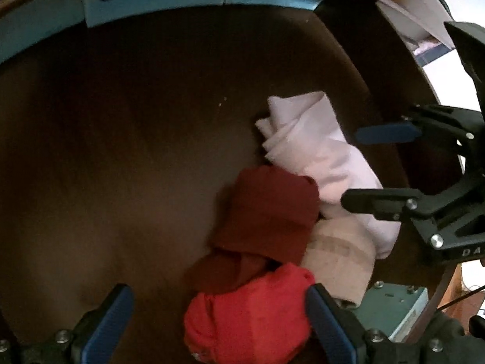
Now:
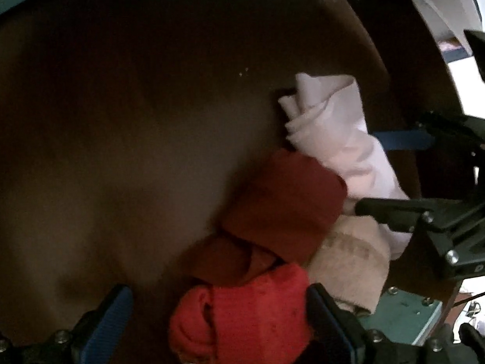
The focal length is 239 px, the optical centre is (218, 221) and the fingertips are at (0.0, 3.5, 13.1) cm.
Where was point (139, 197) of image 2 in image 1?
[141, 221]
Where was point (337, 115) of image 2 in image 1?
[309, 130]
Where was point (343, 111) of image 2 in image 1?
[316, 125]
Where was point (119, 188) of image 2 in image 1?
[123, 209]
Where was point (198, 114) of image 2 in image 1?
[185, 144]
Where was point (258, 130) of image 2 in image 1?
[240, 152]
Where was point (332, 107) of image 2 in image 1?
[303, 123]
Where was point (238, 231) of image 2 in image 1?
[226, 243]
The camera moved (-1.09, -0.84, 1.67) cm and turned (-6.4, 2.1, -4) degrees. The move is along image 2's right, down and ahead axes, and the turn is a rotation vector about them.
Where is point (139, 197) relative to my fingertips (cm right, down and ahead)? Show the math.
Match in image 1: (141, 221)
Lens distortion: small
With the camera's turn undone = (141, 221) rotated by (6.4, -2.1, 4) degrees = (132, 188)
Disparity in y = 188 - 197 = -9 px, too small to triangulate
Depth ≈ 11.5 cm
Right of the camera = (x - centre x) × depth / focal length = (139 - 218) × 11.5 / 239 = -3.8 cm
Down from the camera = (y - centre y) × depth / focal length = (197 - 221) × 11.5 / 239 = -1.2 cm
From the fingertips = (right, down, depth) - fingertips = (-3.8, -1.2, 11.5) - (0.0, 3.5, 13.1) = (-3.8, -4.7, -1.6) cm
Would closing now pinch that exact spot? no
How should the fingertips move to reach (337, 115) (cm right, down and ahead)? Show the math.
Match in image 1: (309, 130)
Lens distortion: too large to triangulate
Depth ≈ 12.0 cm
Right of the camera ≈ 7.2 cm
Down from the camera ≈ -6.3 cm
From the fingertips = (right, down, depth) - fingertips = (7.2, -6.3, 12.0) - (0.0, 3.5, 13.1) = (7.2, -9.8, -1.1) cm
Would closing now pinch that exact spot? no
